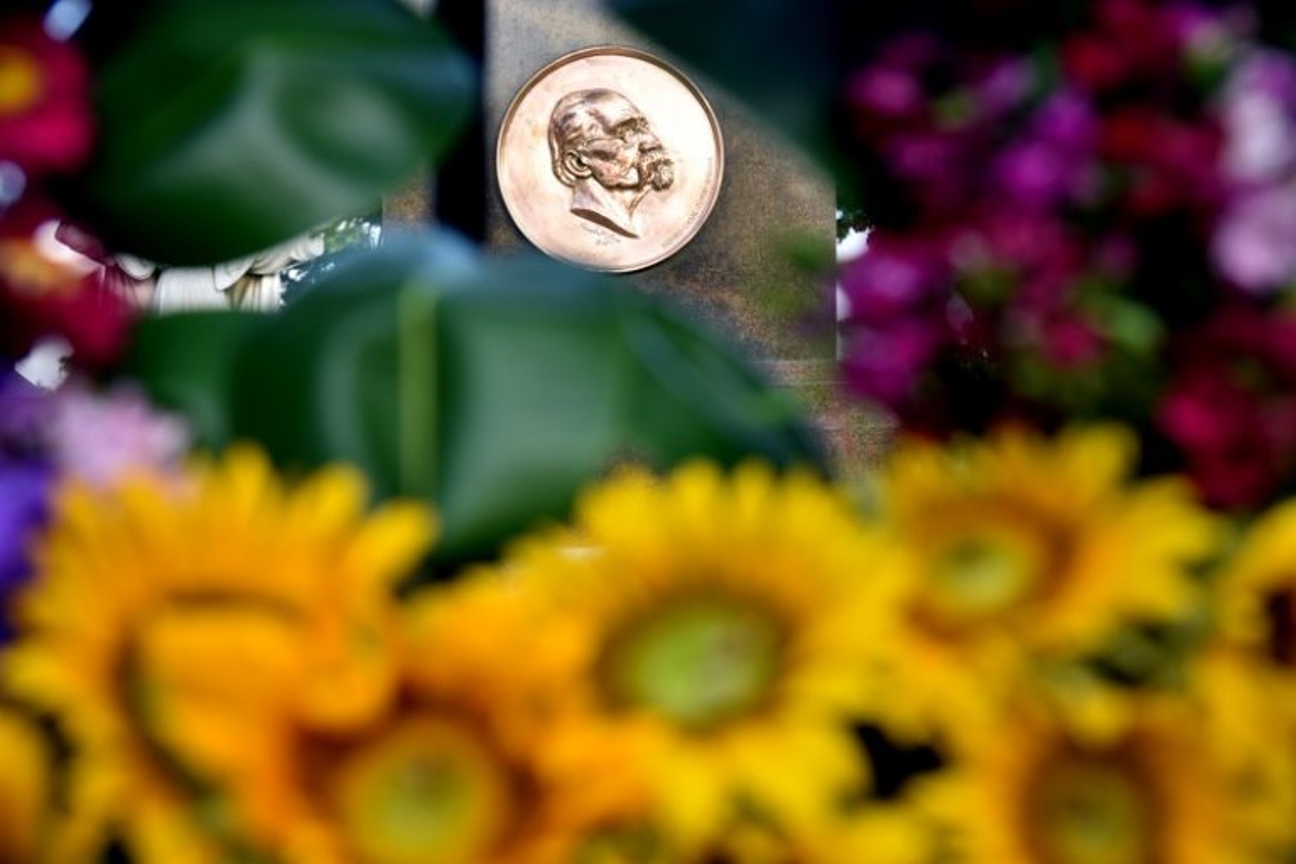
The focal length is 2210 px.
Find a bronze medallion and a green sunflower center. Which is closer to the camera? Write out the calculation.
Bronze medallion: at (610, 159), depth ≈ 440.9 cm
Green sunflower center: at (697, 660), depth ≈ 67.3 cm
Comparison: 67.3 < 440.9
Closer to the camera: green sunflower center
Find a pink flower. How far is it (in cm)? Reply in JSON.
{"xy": [112, 434], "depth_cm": 77.3}
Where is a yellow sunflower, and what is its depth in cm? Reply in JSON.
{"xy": [714, 637], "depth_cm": 67.2}
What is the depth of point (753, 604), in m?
0.670
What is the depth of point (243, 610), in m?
0.639
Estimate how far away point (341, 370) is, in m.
0.805
